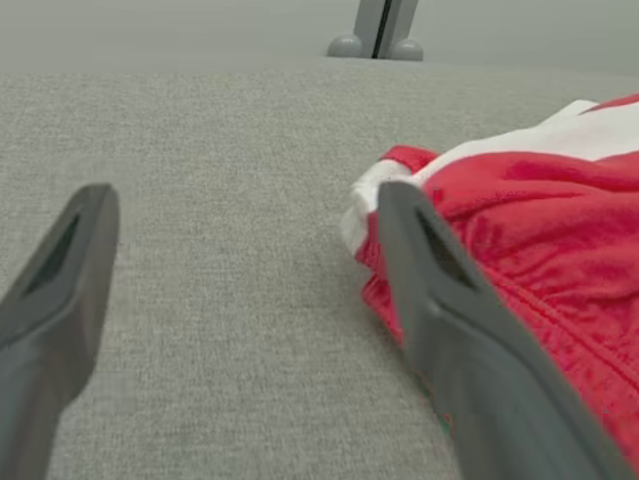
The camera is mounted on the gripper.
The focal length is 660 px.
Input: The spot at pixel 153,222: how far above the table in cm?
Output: 0.0
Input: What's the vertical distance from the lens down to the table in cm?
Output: 16.5
